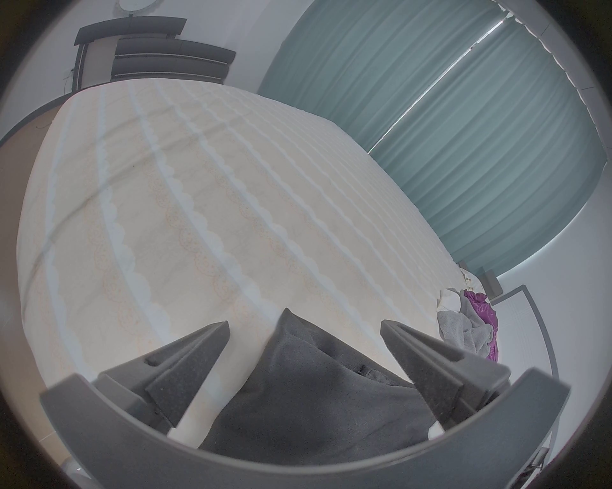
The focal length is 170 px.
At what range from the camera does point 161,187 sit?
0.141 metres

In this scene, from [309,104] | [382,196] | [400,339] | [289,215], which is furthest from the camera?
[309,104]

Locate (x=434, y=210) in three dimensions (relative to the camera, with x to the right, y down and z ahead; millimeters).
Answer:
(1109, -298, 1178)

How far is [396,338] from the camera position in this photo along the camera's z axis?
71mm

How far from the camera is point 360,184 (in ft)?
1.597

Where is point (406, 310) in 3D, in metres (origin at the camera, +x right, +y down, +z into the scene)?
(0.190, 0.123, 0.268)

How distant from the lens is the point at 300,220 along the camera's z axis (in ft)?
0.776

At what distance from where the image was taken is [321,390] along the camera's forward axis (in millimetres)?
113

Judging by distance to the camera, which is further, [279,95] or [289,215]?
[279,95]

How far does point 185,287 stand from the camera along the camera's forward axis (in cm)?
11.5

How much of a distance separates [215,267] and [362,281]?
0.199 meters

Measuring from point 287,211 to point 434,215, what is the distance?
151.2cm

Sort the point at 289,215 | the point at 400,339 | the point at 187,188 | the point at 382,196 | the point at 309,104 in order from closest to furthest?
the point at 400,339
the point at 187,188
the point at 289,215
the point at 382,196
the point at 309,104

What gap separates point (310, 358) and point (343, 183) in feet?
1.290

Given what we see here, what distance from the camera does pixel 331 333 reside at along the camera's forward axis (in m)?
0.164

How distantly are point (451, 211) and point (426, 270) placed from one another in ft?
3.729

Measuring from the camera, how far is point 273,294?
157 mm

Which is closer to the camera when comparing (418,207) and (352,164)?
(352,164)

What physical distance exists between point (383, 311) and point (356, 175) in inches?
17.44

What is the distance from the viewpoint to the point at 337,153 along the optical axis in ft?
1.826

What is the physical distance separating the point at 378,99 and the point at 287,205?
1552 mm

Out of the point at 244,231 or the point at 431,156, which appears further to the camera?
the point at 431,156

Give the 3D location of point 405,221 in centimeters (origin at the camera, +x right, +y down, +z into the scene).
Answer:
(38.9, -9.2, 58.1)
